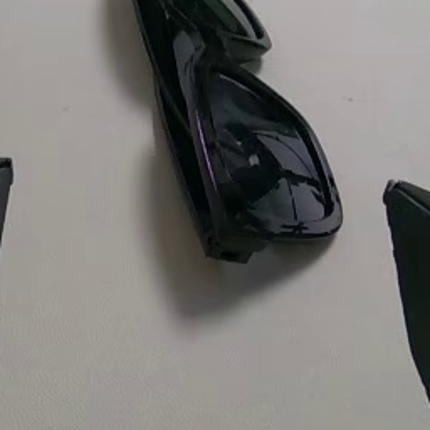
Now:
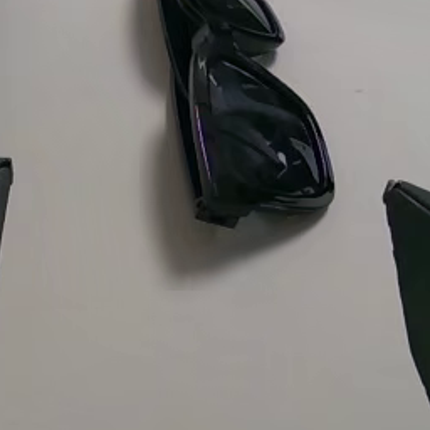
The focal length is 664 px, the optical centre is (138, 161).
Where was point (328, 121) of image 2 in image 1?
[323, 134]
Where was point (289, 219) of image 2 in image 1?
[299, 249]
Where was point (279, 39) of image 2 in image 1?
[265, 45]
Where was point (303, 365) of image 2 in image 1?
[332, 416]
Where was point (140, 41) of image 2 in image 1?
[115, 47]
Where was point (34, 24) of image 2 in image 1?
out of view
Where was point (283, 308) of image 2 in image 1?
[303, 350]
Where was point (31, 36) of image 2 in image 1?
out of view
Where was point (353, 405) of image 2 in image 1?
out of view
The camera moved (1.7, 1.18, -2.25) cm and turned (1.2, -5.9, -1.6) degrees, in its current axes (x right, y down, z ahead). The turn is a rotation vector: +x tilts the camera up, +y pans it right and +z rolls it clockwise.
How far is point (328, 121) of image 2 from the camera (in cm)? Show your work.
In image 1: (323, 134)
Lens distortion: small
With the camera's turn undone = (323, 134) rotated by (-1.2, 5.9, 1.6) degrees = (400, 154)
Shift in x = 400 - 328 = 72 px
Pixels from centre = 400 - 138 = 262 px
Depth = (focal length * move right - pixels from centre * move ahead) / shift = (664 * 1.7 - 262 * (-2.25)) / 72 = (1128.8 - (-589.5)) / 72 = 1718.3 / 72 = 23.9 cm
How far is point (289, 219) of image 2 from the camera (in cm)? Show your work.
In image 1: (299, 249)
Lens distortion: small
With the camera's turn undone = (299, 249) rotated by (-1.2, 5.9, 1.6) degrees = (371, 272)
Shift in x = 371 - 289 = 82 px
Pixels from centre = 371 - 138 = 233 px
Depth = (focal length * move right - pixels from centre * move ahead) / shift = (664 * 1.7 - 233 * (-2.25)) / 82 = (1128.8 - (-524.25)) / 82 = 1653.05 / 82 = 20.2 cm
